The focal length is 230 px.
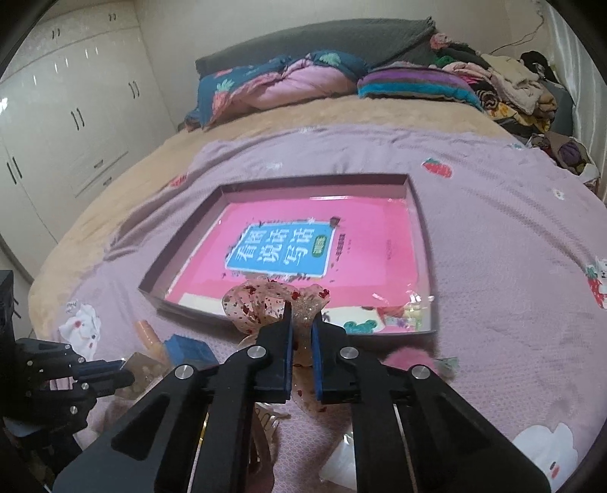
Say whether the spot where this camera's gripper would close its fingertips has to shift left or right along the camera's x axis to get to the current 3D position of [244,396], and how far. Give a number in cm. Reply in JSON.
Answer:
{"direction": "left", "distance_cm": 1.7}

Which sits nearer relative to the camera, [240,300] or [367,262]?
[240,300]

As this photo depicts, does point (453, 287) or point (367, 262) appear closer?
point (453, 287)

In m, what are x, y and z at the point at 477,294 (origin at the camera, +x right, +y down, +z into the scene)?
(0.169, 0.043, 0.174)

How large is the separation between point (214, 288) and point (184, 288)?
0.163ft

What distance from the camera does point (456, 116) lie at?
58.6 centimetres

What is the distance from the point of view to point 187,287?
26.5 centimetres

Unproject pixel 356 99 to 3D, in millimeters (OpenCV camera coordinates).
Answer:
(259, -699, 907)

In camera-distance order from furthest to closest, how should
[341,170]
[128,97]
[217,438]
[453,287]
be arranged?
1. [128,97]
2. [341,170]
3. [453,287]
4. [217,438]

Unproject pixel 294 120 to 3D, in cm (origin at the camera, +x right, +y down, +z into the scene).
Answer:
(-2.6, -49.0, 78.7)

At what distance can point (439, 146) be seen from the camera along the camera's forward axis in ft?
1.325

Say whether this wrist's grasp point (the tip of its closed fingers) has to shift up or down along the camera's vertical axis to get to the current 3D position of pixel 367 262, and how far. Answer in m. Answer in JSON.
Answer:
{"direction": "up", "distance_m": 0.023}

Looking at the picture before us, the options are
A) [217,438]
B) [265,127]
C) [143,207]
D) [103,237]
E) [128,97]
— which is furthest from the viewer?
[128,97]

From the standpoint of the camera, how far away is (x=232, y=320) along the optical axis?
0.444 feet

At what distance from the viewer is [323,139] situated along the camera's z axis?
0.513 meters

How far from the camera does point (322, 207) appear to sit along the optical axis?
0.324 metres

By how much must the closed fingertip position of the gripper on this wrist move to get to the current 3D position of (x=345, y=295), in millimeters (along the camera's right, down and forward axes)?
(40, 7, 84)

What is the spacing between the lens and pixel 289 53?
1421mm

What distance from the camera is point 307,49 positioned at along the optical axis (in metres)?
1.374

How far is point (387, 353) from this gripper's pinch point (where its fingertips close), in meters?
0.084

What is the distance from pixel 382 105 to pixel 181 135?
4.328ft

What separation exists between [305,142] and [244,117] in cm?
82.4

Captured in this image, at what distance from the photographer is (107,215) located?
610 mm

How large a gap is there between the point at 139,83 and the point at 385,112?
2698 millimetres

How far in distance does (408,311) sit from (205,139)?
1.111 m

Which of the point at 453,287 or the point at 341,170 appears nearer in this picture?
the point at 453,287

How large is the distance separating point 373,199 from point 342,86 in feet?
3.468
